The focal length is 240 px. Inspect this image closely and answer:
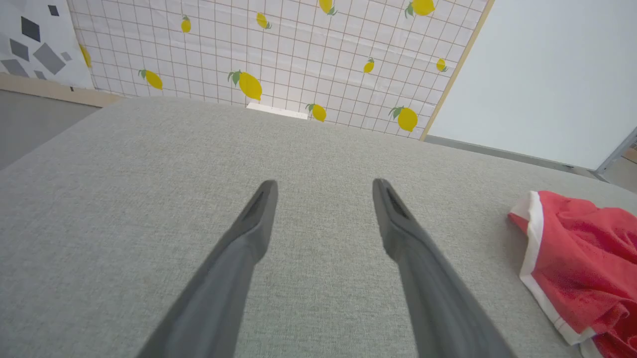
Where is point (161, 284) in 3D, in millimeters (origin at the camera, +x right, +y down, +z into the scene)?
(-102, 76, 159)

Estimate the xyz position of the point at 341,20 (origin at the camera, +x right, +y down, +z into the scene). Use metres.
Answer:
(0.072, -0.428, 0.694)

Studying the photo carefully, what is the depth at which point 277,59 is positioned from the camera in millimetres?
763

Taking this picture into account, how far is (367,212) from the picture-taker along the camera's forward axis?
0.802ft

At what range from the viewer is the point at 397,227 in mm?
84

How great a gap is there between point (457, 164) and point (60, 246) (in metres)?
0.446

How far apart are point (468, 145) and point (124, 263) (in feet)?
4.127

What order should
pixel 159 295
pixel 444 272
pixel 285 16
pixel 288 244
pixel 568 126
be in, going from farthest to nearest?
pixel 568 126, pixel 285 16, pixel 288 244, pixel 159 295, pixel 444 272

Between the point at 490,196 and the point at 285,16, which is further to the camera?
the point at 285,16

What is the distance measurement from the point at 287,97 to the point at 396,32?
15.22 inches

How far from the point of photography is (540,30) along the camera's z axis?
2.695ft

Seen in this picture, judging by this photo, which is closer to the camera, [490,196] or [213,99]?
[490,196]

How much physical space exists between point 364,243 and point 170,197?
17.5 cm

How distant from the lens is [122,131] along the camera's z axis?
11.21 inches

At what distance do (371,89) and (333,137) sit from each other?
1.731 ft

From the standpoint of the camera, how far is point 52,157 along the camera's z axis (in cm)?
23.5

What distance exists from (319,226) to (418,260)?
15.2 cm

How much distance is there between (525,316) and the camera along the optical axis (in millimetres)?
186

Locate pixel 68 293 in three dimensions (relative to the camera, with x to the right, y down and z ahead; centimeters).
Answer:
(-15.5, 7.8, 14.5)

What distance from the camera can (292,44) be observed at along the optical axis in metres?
0.736

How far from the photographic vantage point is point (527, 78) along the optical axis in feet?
3.035

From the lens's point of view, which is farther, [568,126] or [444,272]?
[568,126]

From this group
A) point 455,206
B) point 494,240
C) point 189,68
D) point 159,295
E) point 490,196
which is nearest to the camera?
point 159,295
